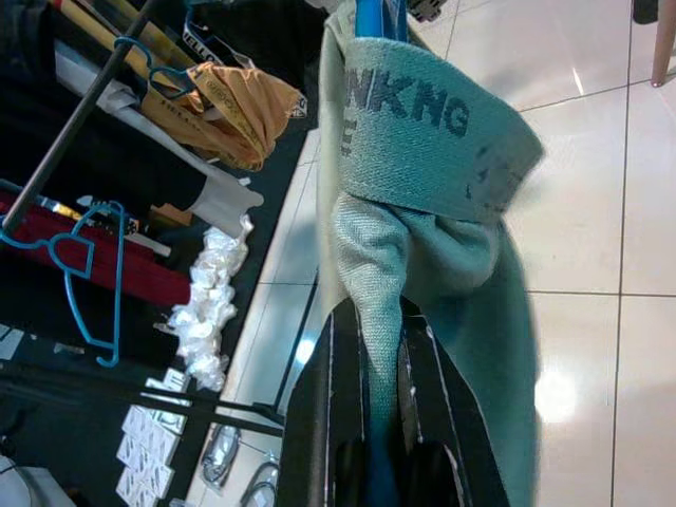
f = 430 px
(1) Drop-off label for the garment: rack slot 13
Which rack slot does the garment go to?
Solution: The garment goes to rack slot 13.
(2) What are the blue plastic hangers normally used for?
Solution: Hanging up clothes.
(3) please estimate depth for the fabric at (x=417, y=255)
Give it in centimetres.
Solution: 10.3
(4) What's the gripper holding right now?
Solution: It's holding a grey-green cloth garment with a lettered waistband.
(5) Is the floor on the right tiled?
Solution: Yes, it's tiled.
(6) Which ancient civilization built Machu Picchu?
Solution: Machu Picchu was built by the Inca.
